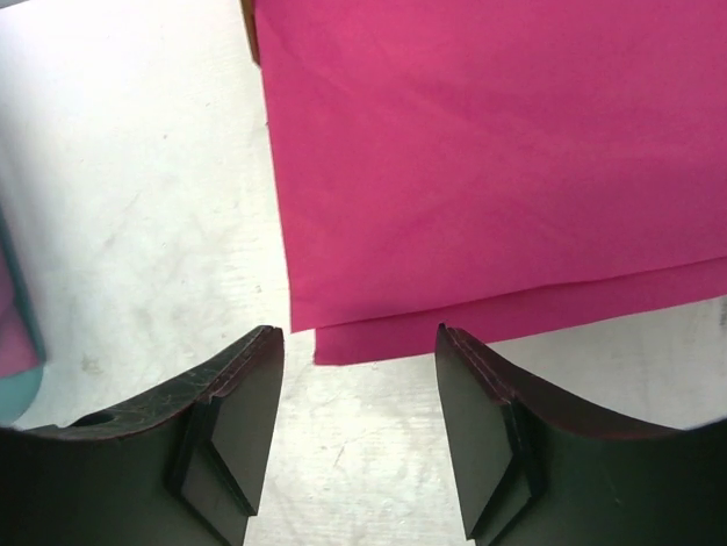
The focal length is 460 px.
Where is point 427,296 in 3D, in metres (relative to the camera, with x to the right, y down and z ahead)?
(0.027, 0.010, 0.195)

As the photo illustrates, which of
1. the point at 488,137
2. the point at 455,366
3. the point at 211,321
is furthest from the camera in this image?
the point at 211,321

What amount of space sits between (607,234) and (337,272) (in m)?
0.112

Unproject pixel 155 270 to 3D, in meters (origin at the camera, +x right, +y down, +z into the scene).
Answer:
(-0.137, -0.002, 0.299)

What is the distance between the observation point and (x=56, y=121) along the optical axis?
0.313 metres

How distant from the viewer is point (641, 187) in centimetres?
18.4

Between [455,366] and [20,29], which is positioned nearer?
[455,366]

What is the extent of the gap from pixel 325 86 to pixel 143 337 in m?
0.203

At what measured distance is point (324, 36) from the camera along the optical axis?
0.224 metres

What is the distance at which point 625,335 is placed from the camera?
235mm

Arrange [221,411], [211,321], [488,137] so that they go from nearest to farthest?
1. [221,411]
2. [488,137]
3. [211,321]

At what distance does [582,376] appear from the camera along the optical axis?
0.240 metres

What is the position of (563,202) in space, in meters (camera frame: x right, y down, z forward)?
(0.084, -0.029, 0.191)

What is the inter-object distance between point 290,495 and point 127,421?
0.792 feet

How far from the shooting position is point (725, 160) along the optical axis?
17.7 centimetres

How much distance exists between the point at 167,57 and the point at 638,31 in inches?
10.38

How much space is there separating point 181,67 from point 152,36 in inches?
1.22

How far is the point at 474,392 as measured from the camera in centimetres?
10.3

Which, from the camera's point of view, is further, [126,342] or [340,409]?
[126,342]

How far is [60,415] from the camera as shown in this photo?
32.3 centimetres

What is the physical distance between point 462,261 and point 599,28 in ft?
0.388

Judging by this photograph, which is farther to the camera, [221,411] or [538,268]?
[538,268]

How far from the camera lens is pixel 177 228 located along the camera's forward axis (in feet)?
0.964
